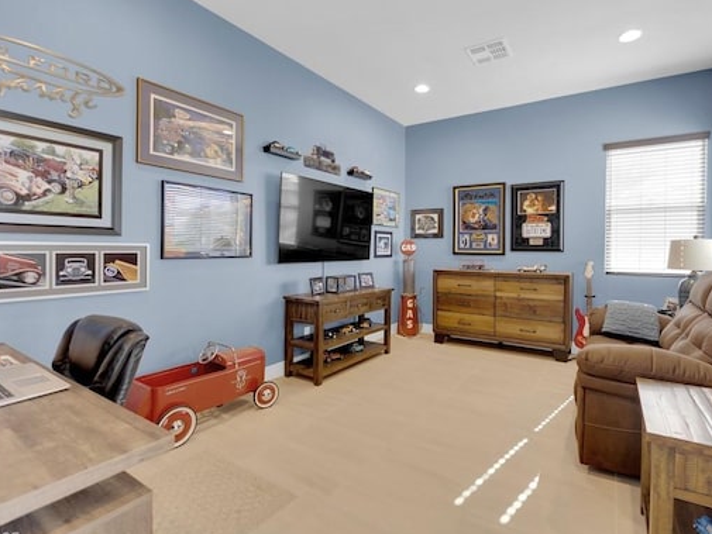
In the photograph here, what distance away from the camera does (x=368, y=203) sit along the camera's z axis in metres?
4.30

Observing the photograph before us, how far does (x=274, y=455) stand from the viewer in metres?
2.21

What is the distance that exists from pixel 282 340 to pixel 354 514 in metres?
2.04

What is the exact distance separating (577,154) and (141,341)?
4.52 metres

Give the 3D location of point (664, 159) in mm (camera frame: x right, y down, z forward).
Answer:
(3292, -1140, 3499)

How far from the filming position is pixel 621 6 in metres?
2.43

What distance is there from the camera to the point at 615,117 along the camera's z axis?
3709mm

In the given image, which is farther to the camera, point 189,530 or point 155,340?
point 155,340

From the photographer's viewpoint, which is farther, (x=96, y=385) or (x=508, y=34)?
(x=508, y=34)

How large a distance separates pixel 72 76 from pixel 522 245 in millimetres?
4387

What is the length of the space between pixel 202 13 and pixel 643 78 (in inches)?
166

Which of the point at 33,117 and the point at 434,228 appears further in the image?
the point at 434,228

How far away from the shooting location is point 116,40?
7.94 ft

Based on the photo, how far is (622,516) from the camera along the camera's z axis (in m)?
1.57

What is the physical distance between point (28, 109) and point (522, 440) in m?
3.44

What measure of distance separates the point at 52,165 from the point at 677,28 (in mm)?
4525

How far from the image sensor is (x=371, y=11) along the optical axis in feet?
9.02

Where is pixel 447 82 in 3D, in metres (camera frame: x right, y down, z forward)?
(1.02, -2.02, 3.82)

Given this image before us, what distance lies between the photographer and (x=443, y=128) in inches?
196

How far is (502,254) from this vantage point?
4.56 meters

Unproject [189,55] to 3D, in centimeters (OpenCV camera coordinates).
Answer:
(-122, -158, 280)

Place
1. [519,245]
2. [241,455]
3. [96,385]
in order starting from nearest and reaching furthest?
[96,385] < [241,455] < [519,245]

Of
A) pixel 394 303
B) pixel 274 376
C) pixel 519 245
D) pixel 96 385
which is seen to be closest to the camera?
pixel 96 385
